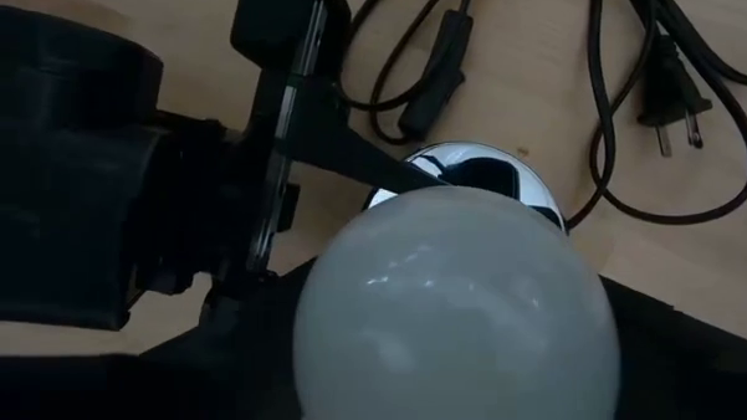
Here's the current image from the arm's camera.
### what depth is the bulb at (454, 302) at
2.5 in.

